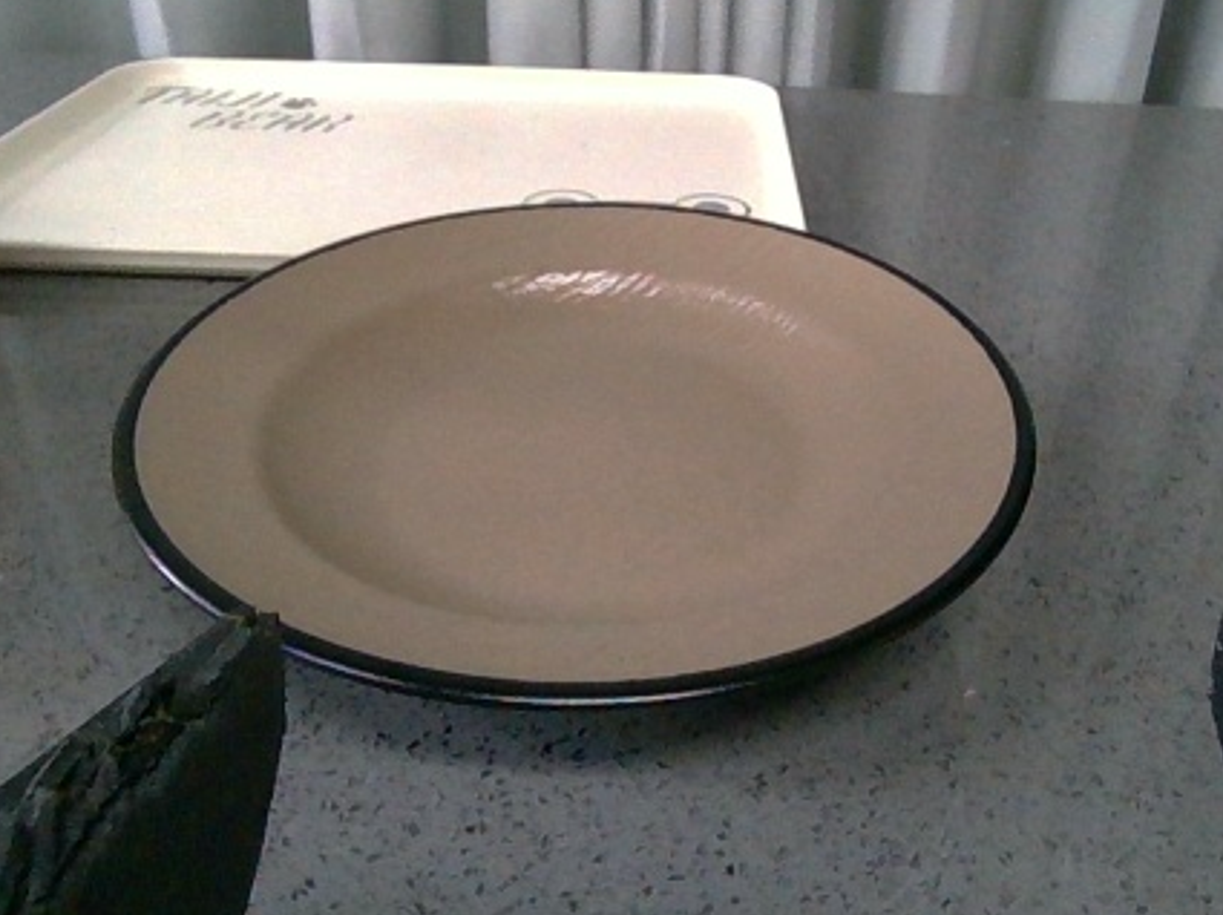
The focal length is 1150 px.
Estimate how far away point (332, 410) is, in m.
0.318
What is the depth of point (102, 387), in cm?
38.4
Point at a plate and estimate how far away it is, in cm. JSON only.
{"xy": [519, 453], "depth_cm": 32.4}
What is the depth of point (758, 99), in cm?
65.4
